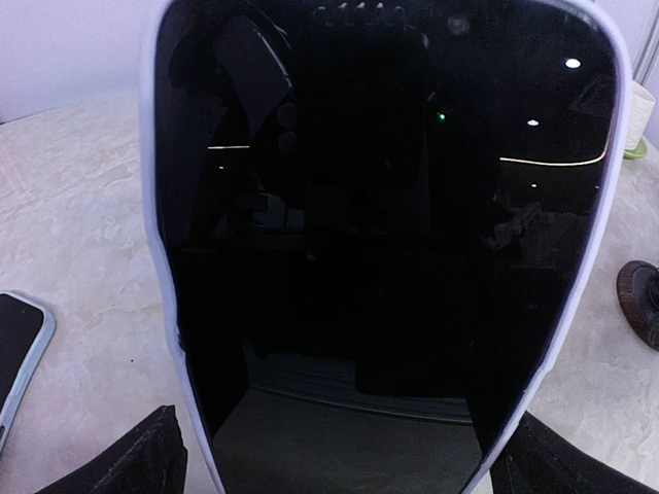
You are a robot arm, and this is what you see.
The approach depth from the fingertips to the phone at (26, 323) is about 82 mm.
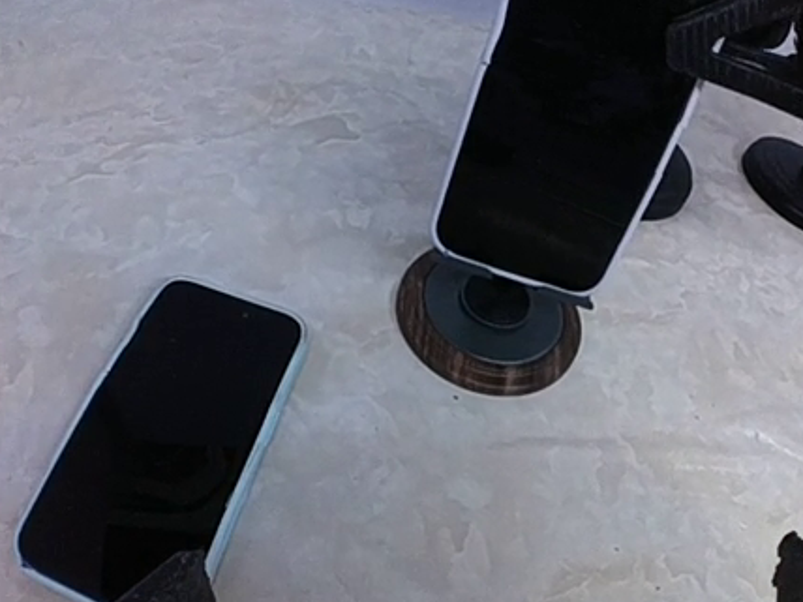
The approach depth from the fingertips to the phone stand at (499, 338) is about 201 mm.
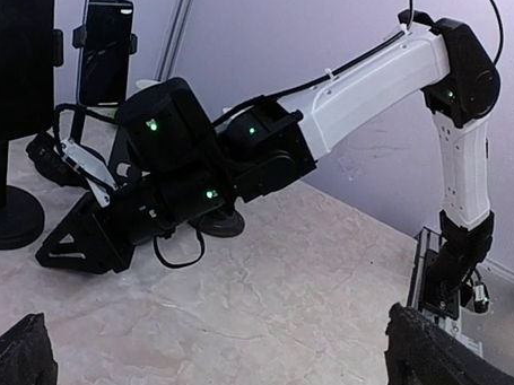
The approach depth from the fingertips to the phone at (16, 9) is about 259 mm.
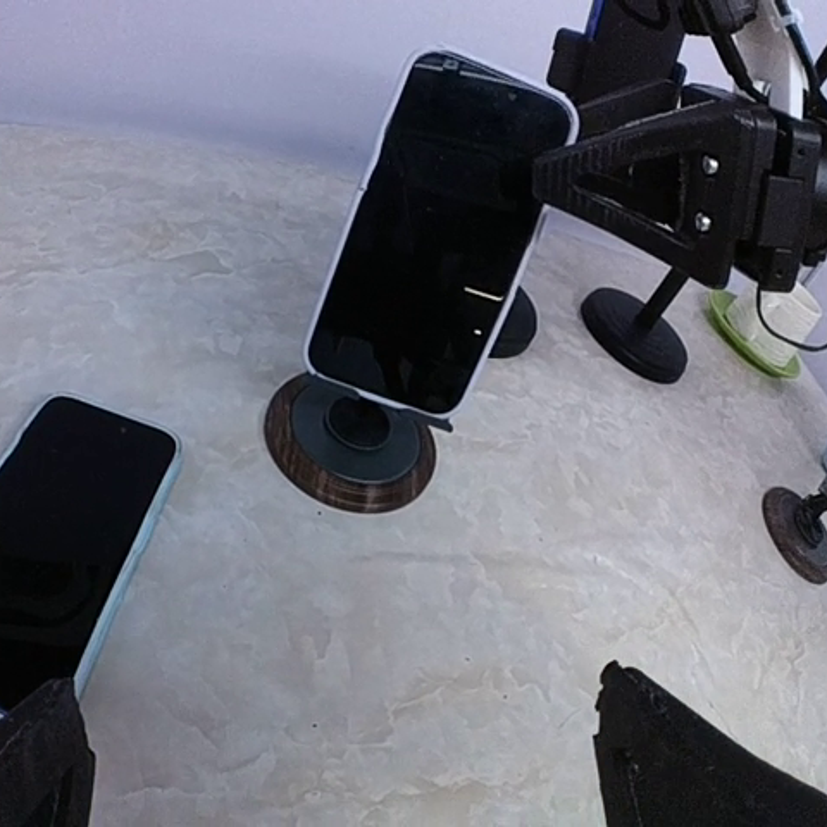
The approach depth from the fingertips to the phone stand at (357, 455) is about 202 mm.
